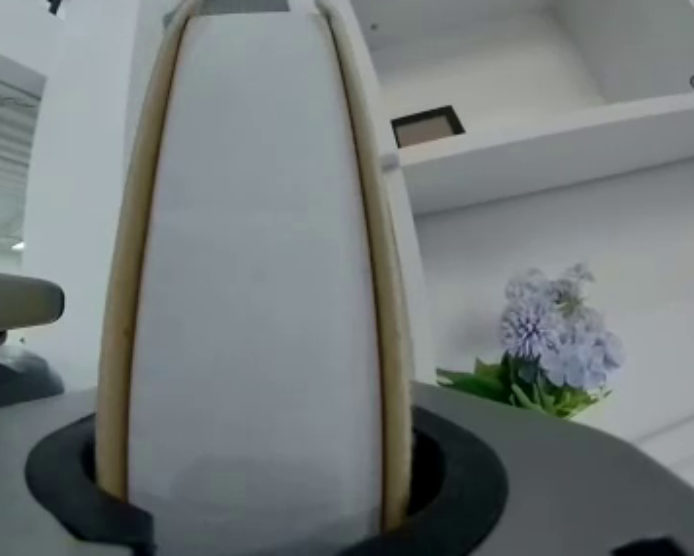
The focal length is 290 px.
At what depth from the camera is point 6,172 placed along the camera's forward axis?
1.43 m

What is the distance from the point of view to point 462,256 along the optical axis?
1.387 ft

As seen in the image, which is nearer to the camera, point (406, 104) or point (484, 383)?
point (484, 383)

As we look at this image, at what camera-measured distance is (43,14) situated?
0.62 meters

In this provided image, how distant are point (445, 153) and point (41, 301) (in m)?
0.27

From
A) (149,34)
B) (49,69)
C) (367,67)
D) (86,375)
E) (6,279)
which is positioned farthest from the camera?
(49,69)

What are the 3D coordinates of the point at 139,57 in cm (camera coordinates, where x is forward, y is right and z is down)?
(25.8, -26.6, -29.1)

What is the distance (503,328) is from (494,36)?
474 millimetres

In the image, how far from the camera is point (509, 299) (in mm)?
291

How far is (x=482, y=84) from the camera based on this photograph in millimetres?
408

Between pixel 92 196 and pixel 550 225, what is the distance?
1.05m

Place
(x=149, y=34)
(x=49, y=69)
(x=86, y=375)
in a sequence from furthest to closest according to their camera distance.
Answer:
(x=49, y=69) → (x=86, y=375) → (x=149, y=34)

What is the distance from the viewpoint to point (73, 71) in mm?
683

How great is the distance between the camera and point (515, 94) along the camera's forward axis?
0.40m

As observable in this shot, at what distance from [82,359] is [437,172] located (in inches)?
38.33

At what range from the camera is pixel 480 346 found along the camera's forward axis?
16.61 inches

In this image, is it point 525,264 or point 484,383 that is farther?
point 525,264

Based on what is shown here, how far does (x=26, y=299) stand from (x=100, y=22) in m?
1.44

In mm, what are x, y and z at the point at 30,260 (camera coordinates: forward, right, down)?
(740, -1208, -9)

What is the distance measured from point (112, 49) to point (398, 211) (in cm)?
116.4

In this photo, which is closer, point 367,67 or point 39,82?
point 367,67

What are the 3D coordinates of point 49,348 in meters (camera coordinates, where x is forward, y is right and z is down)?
(0.689, -0.969, 0.294)

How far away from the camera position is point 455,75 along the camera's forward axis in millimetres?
414
